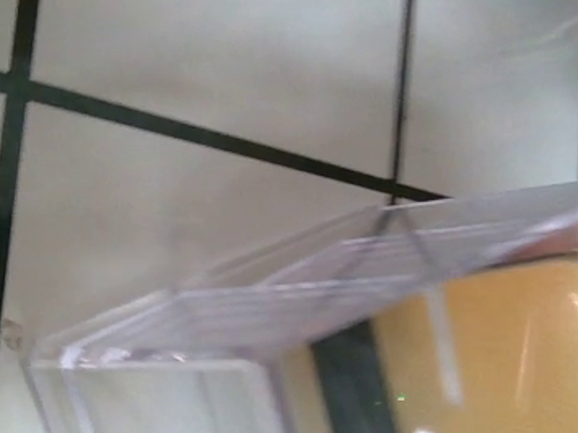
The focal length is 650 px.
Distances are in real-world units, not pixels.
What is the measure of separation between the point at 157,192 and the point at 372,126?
6.6 cm

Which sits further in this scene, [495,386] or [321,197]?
[321,197]

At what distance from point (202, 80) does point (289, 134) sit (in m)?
0.025

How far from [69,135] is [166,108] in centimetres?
2.2

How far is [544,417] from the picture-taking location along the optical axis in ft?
0.390

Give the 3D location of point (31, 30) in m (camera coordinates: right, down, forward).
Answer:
(-0.047, -0.034, 0.117)

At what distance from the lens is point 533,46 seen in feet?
0.732

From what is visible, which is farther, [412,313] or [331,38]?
[331,38]

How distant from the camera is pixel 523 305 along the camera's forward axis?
117 millimetres

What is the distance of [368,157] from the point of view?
0.171 meters

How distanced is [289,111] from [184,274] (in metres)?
0.047

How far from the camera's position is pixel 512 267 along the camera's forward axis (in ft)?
0.385

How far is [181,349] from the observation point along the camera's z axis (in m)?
0.131

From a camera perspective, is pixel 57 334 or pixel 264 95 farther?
pixel 264 95

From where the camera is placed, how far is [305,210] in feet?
0.512

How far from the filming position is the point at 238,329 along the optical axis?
13.6 centimetres

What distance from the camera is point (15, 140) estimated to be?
113 mm

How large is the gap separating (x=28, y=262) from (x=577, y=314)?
0.098 meters

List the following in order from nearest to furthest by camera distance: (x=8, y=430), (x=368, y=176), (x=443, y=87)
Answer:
(x=8, y=430)
(x=368, y=176)
(x=443, y=87)

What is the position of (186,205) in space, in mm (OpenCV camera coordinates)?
(-22, -2, 135)

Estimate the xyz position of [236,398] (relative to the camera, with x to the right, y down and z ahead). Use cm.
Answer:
(-1.2, 4.0, 13.9)

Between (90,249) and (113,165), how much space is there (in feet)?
0.056

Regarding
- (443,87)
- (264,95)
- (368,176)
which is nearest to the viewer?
(264,95)
